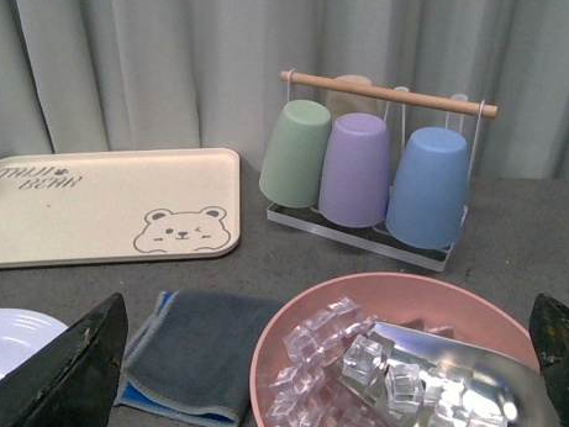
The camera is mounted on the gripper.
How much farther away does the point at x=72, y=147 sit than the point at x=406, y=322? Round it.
Estimated 37 cm.
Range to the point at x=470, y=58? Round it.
That's 66 cm.
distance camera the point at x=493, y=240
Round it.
Its depth is about 61 cm.
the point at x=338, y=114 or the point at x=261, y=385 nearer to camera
The point at x=261, y=385, by the look of it.
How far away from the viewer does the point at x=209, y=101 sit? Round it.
Roughly 74 cm from the viewpoint.
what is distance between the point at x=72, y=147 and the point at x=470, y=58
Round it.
Around 60 cm, point to point.
